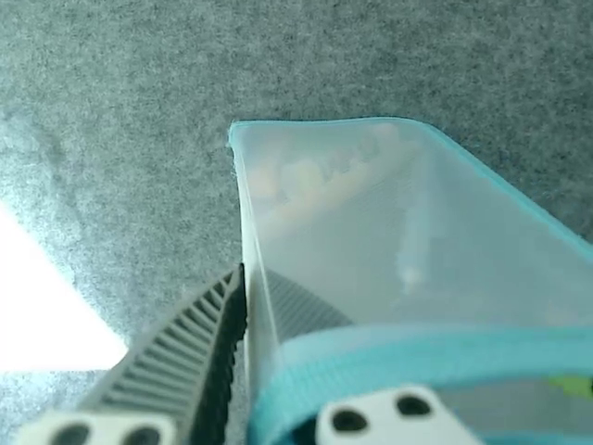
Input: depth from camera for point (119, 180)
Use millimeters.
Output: 260 millimeters.
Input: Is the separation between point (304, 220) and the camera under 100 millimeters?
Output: No.
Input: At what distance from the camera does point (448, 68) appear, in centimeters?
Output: 25.0 centimeters.
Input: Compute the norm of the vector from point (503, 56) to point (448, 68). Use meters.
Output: 0.033 meters.
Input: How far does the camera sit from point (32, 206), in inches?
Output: 10.3 inches.
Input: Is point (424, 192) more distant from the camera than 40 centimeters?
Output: No.
